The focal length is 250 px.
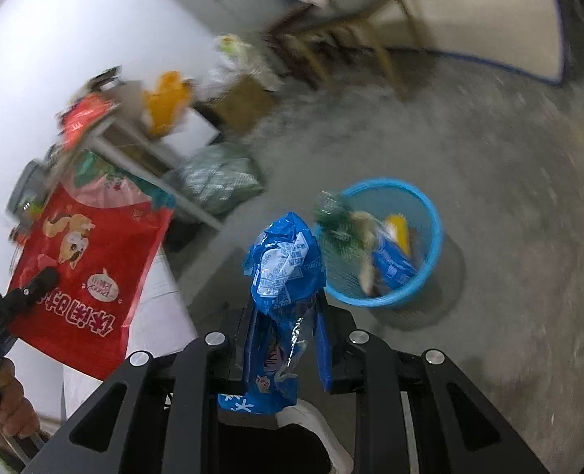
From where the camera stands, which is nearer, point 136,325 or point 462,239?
point 136,325

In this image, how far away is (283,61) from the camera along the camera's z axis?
1.272 meters

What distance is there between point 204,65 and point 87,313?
7.024 feet

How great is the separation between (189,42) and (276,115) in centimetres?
113.3

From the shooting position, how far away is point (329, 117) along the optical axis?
102.2 cm

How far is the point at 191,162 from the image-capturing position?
1124 millimetres

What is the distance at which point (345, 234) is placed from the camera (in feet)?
1.529

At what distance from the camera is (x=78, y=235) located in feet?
0.570

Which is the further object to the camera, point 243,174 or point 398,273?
point 243,174

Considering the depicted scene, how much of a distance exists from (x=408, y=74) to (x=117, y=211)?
117.8 cm

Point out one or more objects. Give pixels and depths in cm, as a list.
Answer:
- crumpled blue wrapper (283,262): 9.0 cm

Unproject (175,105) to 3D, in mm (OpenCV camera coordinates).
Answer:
(-782, -888, 1411)

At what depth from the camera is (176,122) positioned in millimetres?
1428

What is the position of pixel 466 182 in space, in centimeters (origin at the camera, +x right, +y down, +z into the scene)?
(47.6, -14.2, 55.7)

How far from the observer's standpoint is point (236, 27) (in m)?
1.185

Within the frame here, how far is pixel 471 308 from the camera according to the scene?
43.9 cm

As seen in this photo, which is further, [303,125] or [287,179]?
[303,125]

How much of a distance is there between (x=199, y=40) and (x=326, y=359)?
2.268 m
